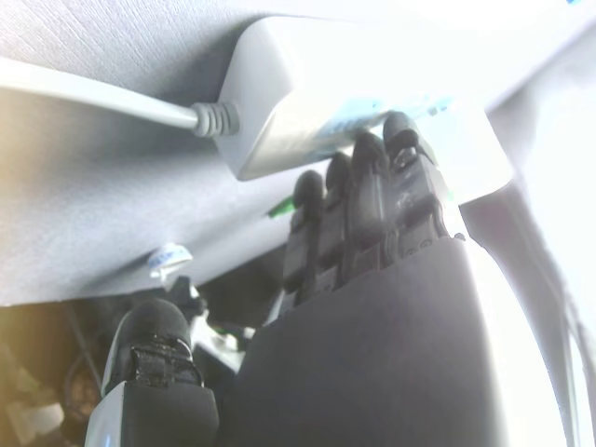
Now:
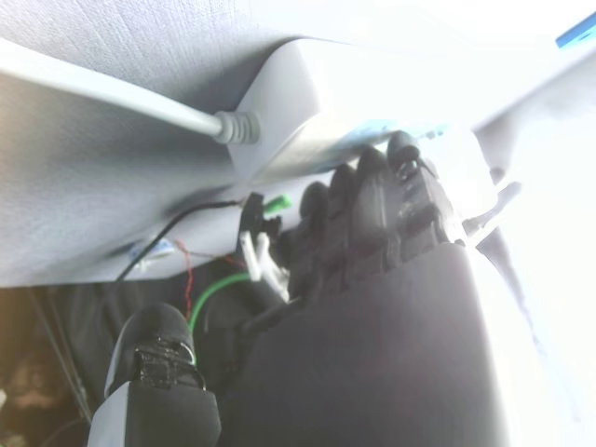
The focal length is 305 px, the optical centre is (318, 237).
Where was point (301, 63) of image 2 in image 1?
[267, 40]
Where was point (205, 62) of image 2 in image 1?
[170, 52]
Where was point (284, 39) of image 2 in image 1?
[250, 18]
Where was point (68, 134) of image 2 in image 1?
[52, 141]
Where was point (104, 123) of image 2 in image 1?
[85, 127]
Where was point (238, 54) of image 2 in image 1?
[204, 40]
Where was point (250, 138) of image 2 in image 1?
[230, 128]
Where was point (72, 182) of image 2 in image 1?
[70, 191]
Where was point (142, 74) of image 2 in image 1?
[108, 71]
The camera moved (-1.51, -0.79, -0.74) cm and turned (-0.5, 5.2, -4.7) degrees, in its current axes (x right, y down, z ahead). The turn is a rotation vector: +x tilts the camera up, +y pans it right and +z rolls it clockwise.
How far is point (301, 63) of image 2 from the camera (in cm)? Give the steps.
Match in image 1: (267, 40)
Lens distortion: small
With the camera's turn undone = (267, 40) rotated by (0.5, -5.2, 4.7) degrees = (255, 28)
Disparity in x = 255 - 301 = -46 px
Pixels from centre = 255 - 318 = -63 px
Depth = (focal length * move right - pixels from centre * move ahead) / disparity = (305 * (-1.51) - (-63) * (-0.74)) / (-46) = (-460.55 - 46.62) / (-46) = -507.17 / (-46) = 11.0 cm
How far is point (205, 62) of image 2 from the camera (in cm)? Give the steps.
Match in image 1: (170, 52)
Lens distortion: small
With the camera's turn undone = (170, 52) rotated by (0.5, -5.2, 4.7) degrees = (150, 26)
Disparity in x = 150 - 205 = -55 px
Pixels from centre = 150 - 318 = -168 px
Depth = (focal length * move right - pixels from centre * move ahead) / disparity = (305 * (-1.51) - (-168) * (-0.74)) / (-55) = (-460.55 - 124.32) / (-55) = -584.87 / (-55) = 10.6 cm
